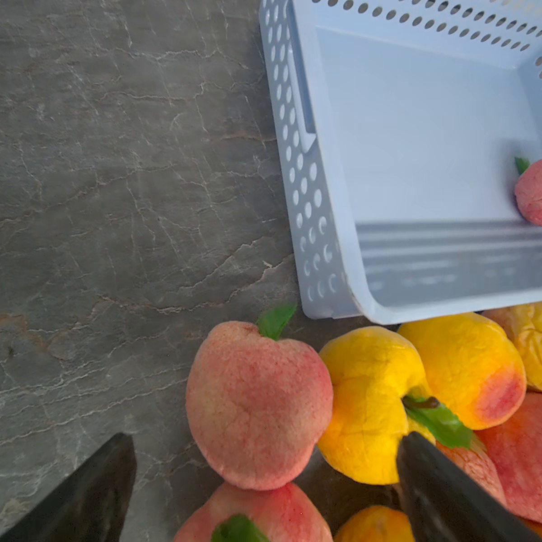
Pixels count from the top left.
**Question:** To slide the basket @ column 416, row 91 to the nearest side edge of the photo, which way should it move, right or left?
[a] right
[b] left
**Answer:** a

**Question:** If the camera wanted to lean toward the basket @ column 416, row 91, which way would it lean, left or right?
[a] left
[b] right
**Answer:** b

